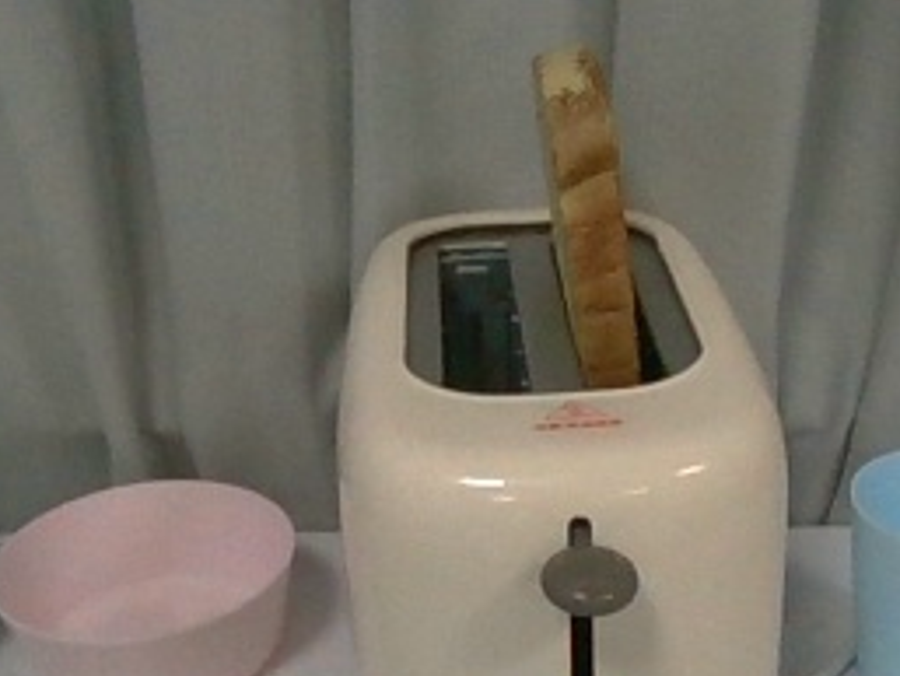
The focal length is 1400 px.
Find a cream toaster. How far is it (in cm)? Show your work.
Position in the image: (565, 551)
Endpoints: (344, 553), (782, 553)
Apparent span = 782 - 344 = 438 px
True span ≈ 12.1 cm
Depth = focal length × true span / apparent span = 1400 × 12.1 / 438 = 38.7 cm
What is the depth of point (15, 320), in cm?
57.3
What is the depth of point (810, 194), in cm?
53.3
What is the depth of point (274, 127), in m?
0.511
